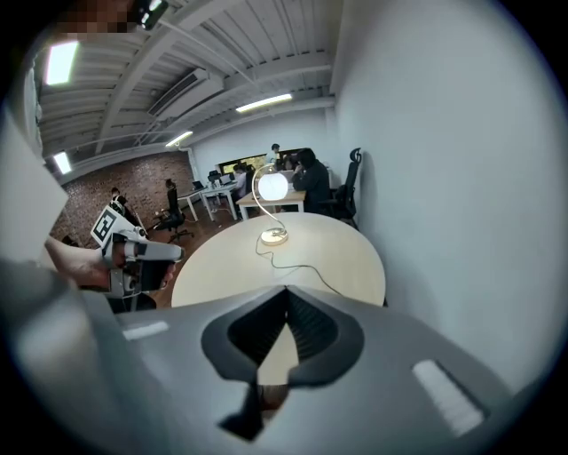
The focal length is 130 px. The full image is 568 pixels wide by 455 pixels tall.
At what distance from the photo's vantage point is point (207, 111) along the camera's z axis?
279.4cm

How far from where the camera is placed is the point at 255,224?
95.4 centimetres

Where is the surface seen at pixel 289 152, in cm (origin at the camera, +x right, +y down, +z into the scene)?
(12.2, -213.4, 377.2)

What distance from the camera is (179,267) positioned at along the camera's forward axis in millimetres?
1734

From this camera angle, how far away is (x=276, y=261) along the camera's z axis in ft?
1.94

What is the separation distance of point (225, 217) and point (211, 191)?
0.75m

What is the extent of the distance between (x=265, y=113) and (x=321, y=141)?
171.0 centimetres

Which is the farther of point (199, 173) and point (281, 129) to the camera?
point (199, 173)

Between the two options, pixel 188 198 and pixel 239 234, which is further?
pixel 188 198

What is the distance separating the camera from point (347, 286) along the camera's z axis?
1.383 feet

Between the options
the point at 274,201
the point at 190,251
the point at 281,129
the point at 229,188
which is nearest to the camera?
the point at 274,201

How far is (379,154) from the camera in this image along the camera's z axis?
983mm

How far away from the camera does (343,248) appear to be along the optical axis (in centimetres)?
60.3

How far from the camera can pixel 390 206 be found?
0.89 metres

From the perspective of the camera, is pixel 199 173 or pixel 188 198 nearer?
pixel 188 198

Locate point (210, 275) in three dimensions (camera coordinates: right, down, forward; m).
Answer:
(-0.344, 0.242, 0.546)

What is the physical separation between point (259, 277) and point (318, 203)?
1184 millimetres

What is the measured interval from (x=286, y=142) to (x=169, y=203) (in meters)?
3.39

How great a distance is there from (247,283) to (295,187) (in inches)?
50.19

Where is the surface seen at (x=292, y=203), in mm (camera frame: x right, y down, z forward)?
(70, -200, 1379)

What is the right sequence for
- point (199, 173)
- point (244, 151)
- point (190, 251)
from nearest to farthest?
1. point (190, 251)
2. point (244, 151)
3. point (199, 173)

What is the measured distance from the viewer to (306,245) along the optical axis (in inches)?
26.10

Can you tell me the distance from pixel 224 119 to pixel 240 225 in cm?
403.1
